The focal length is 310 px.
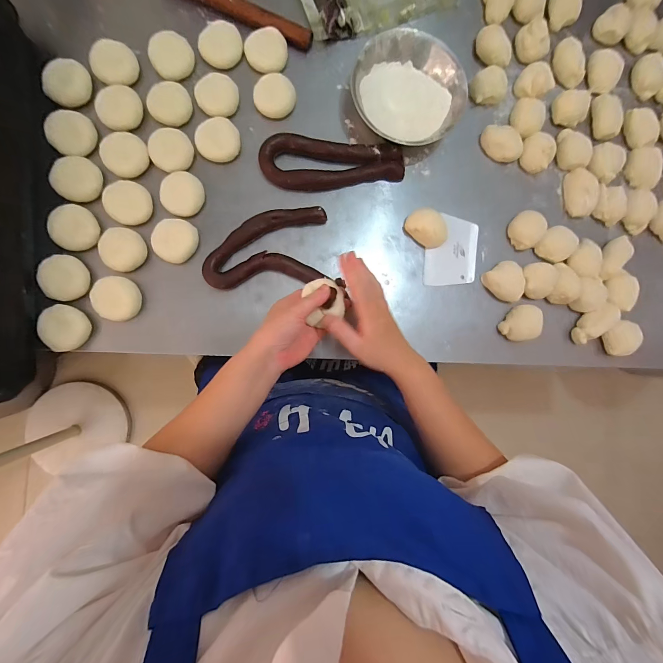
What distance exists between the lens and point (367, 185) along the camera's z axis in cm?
54.8

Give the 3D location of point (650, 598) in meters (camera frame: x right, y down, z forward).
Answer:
(0.193, 0.162, 0.191)

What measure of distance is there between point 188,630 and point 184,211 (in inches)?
20.33

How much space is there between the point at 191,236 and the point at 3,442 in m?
1.363

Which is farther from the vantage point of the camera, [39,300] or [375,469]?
[39,300]

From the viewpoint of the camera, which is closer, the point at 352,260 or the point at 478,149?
the point at 352,260

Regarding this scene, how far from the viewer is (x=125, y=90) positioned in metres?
0.498

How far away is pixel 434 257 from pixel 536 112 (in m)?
0.325

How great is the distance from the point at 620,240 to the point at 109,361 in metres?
1.544

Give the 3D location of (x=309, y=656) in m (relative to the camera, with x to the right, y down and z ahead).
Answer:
(-0.009, 0.134, 0.129)

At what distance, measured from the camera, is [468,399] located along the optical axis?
79.67 inches

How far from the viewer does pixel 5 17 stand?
455 mm

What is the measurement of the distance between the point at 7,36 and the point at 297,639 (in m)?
0.782

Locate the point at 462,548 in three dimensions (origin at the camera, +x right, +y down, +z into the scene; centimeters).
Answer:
(8.5, 14.1, 20.5)

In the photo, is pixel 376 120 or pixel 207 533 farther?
pixel 376 120

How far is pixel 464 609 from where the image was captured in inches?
6.19

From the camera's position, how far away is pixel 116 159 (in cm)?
48.9

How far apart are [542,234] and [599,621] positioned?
1.807 ft

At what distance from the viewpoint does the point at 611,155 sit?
1.884 ft

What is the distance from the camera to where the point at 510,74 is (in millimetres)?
588

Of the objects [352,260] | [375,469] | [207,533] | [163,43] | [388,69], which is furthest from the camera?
[388,69]

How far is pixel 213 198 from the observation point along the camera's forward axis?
0.518 meters

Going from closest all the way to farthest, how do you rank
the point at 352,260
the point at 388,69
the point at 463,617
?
the point at 463,617 < the point at 352,260 < the point at 388,69
